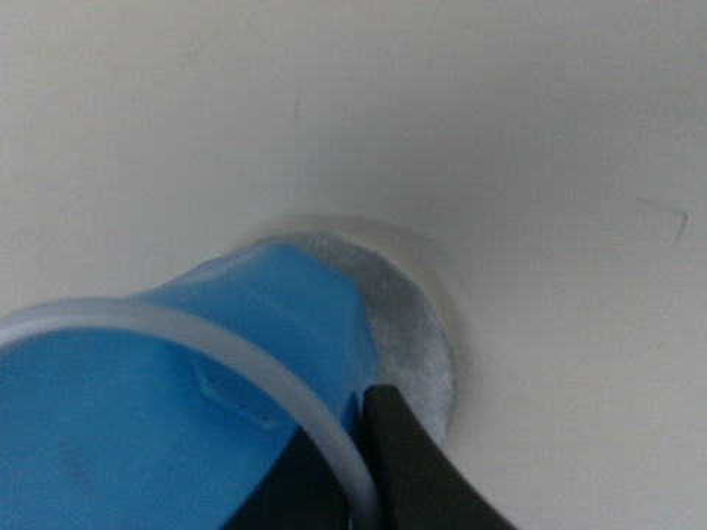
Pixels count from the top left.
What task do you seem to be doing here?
I seem to be placing a blue cup on a round grey disc, or lifting it off.
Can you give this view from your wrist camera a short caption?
Blue cup above a grey disc
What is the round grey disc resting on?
The round grey disc is on a pale, off-white surface.
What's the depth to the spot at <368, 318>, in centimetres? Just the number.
19.3
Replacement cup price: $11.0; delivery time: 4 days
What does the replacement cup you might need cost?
$11.0
